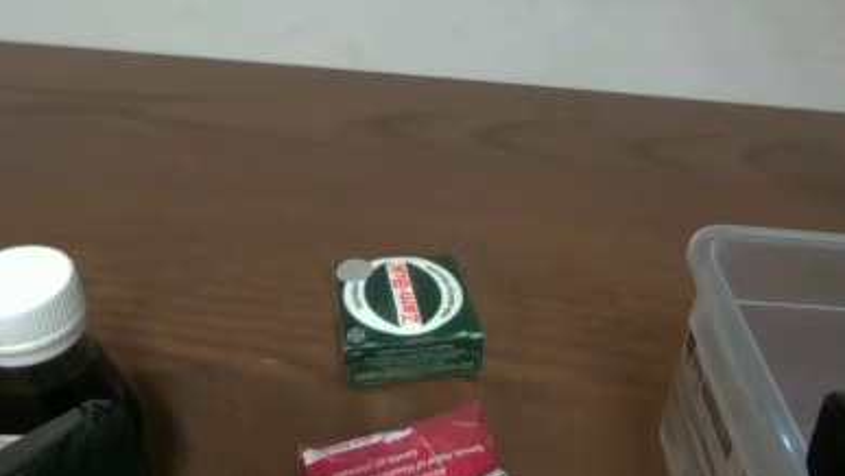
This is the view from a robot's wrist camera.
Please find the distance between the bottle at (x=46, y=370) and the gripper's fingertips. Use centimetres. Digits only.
15.5
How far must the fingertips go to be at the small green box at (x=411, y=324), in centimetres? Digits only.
22.7
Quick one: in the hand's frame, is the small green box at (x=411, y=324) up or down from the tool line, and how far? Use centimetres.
down: 12.6
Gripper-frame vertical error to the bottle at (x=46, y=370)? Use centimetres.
down: 6.2
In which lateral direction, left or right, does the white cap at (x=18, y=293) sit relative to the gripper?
left
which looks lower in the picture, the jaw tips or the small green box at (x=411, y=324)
the jaw tips
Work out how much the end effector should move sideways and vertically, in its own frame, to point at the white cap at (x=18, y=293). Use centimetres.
left: 11.9, down: 3.9
